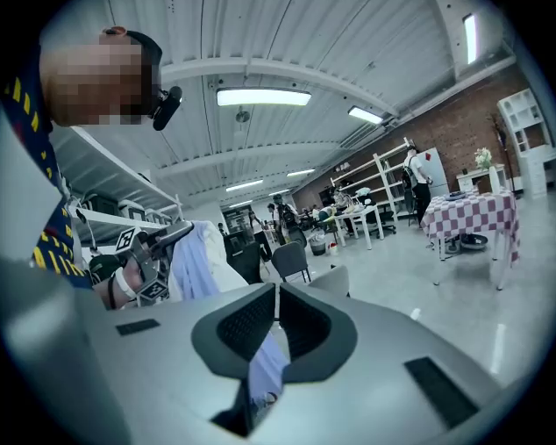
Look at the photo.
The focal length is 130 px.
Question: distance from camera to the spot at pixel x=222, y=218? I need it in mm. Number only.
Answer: 4856

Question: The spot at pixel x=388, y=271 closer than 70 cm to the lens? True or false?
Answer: false

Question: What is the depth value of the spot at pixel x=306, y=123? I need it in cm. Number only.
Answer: 252.1

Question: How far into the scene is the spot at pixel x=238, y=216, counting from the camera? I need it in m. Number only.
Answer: 5.091

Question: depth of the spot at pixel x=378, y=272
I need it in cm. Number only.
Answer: 158.7

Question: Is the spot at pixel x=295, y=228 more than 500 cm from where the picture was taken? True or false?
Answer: false

